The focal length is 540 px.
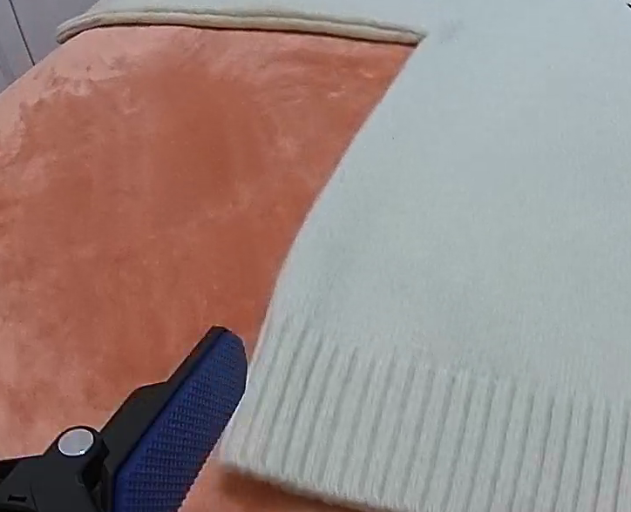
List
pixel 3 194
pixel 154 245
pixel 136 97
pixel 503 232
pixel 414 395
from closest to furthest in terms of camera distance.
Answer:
pixel 414 395, pixel 503 232, pixel 154 245, pixel 3 194, pixel 136 97

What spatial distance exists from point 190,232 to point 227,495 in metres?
0.135

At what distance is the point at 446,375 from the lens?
0.654ft

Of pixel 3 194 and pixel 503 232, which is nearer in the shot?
pixel 503 232

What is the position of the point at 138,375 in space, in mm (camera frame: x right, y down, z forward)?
(-82, 55, 229)

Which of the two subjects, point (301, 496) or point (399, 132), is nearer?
point (301, 496)

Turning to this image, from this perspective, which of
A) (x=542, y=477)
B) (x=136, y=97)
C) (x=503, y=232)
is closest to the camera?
(x=542, y=477)

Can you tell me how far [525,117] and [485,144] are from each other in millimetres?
37

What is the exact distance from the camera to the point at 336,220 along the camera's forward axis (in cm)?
24.9

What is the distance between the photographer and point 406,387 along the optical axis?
0.199 metres

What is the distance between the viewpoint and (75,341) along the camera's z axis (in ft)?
0.798

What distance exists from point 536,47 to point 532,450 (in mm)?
280

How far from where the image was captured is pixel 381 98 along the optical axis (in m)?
0.333

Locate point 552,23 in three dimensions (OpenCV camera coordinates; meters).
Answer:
(0.177, -0.177, 0.353)

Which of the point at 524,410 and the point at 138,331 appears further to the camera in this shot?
the point at 138,331

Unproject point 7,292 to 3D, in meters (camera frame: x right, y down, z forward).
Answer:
(-0.176, 0.027, 0.266)

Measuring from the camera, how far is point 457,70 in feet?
1.050

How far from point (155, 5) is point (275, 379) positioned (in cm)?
37.9

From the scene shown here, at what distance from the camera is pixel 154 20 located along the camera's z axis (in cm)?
43.1

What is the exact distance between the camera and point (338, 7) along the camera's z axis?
38.9 centimetres

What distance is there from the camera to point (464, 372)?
19.9 centimetres

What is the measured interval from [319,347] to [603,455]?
11.5 centimetres

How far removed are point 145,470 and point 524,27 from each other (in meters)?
0.385
